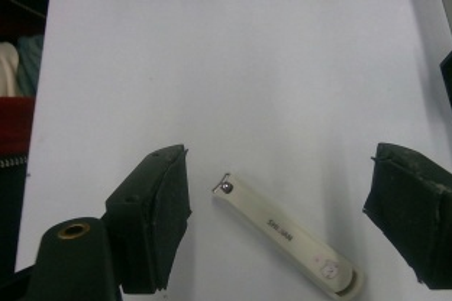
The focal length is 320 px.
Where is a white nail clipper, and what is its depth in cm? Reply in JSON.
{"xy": [322, 264], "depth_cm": 12.1}
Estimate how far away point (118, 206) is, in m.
0.07
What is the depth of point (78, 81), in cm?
17.3
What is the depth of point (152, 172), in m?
0.08
